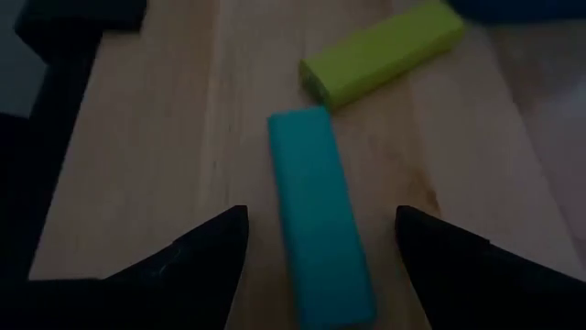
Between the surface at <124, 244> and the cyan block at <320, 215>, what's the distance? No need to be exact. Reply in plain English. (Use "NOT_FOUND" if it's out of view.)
Approximately 3 inches.
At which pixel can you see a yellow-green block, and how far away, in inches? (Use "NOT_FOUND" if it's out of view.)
<384, 51>, 5 inches
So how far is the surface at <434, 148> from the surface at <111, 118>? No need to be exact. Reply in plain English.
It comes to 5 inches.
